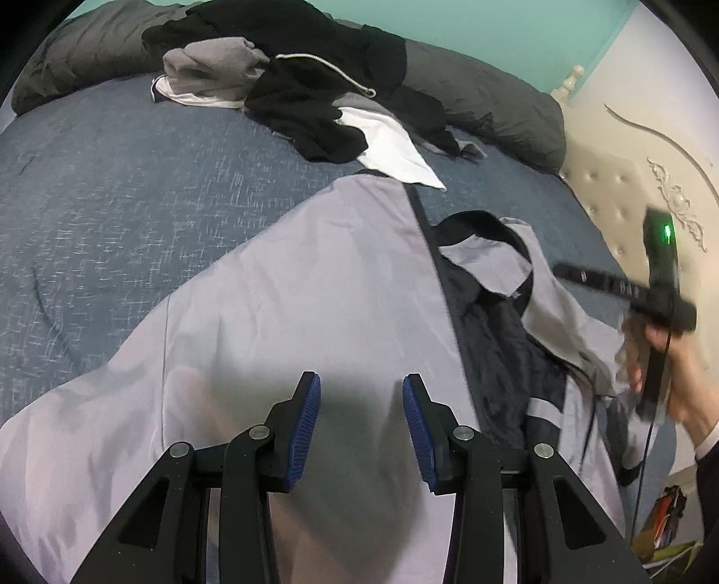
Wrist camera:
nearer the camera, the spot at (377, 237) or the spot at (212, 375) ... spot at (212, 375)
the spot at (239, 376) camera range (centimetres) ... 13
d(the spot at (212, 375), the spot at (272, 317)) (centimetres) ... 5
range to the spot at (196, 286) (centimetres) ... 15
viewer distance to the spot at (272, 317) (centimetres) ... 15
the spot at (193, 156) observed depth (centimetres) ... 24
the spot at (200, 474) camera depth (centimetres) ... 6
